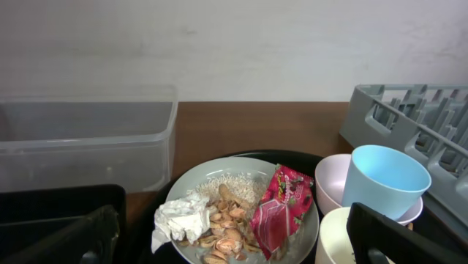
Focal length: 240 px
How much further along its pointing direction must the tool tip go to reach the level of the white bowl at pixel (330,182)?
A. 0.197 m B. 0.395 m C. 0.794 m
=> A
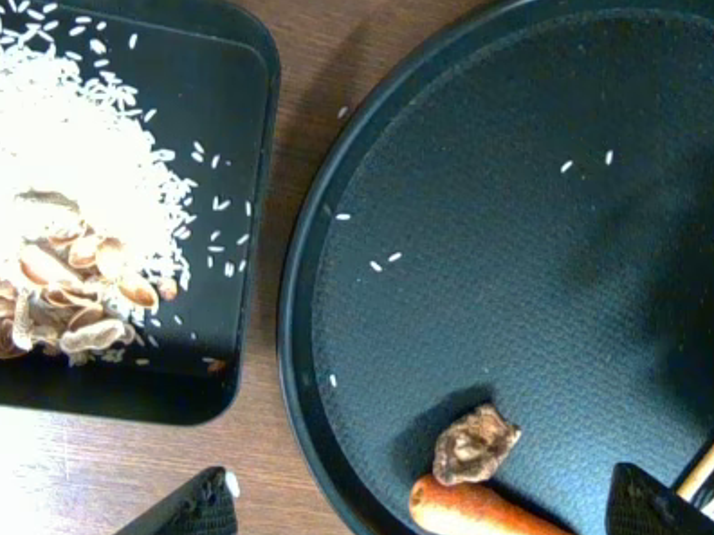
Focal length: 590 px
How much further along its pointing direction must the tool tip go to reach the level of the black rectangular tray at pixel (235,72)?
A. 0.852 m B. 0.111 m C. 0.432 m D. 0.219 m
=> D
